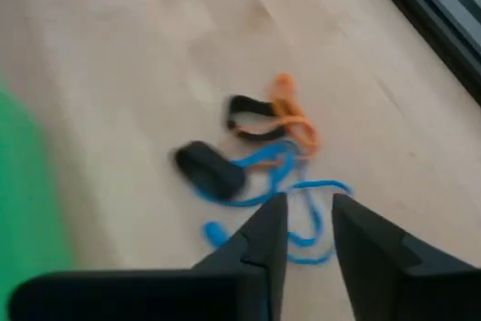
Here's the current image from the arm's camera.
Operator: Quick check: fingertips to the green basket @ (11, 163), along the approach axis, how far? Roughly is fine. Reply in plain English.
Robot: Something like 6 centimetres.
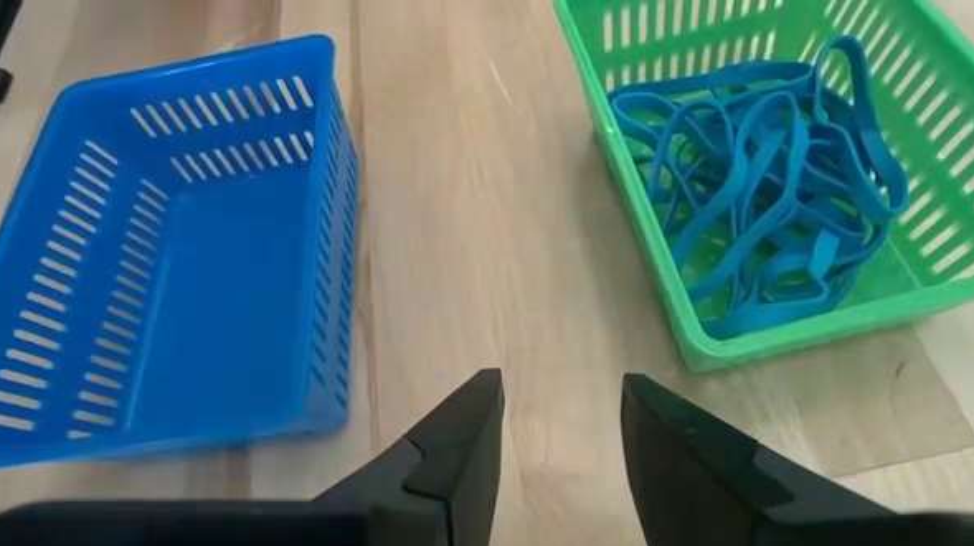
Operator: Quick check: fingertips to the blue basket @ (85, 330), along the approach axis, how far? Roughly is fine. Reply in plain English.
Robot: Something like 8 centimetres.
